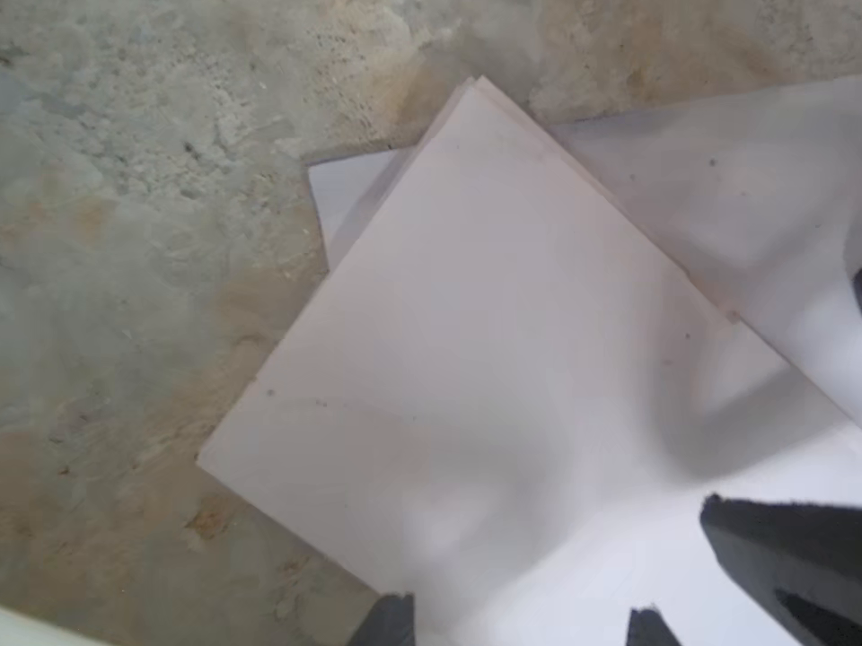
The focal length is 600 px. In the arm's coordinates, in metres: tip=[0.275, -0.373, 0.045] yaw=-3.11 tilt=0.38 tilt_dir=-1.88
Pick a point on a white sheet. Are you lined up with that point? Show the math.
White sheet: pixel (501, 408)
Where the gripper would land: (488, 518)
Error right in the picture ≈ 0.003 m
Error up in the picture ≈ 0.022 m
Picture right, in the arm's axes = (cos(yaw), sin(yaw)) = (cos(-3.11), sin(-3.11)) = (-1.000, -0.032)
Picture up, in the arm's axes = (-sin(yaw), cos(yaw)) = (0.032, -1.000)
Move = error right * picture right + error up * picture up = 0.003 * (-1.000, -0.032) + 0.022 * (0.032, -1.000) = (-0.002, -0.022) m
Target = tip + move = (0.275, -0.373) + (-0.002, -0.022) = (0.273, -0.395) m
Distance to move = sqrt((-0.002)^2 + (-0.022)^2) = 0.022 m
Lined up (within 0.02 m)? 0.022 >= 0.02, so no
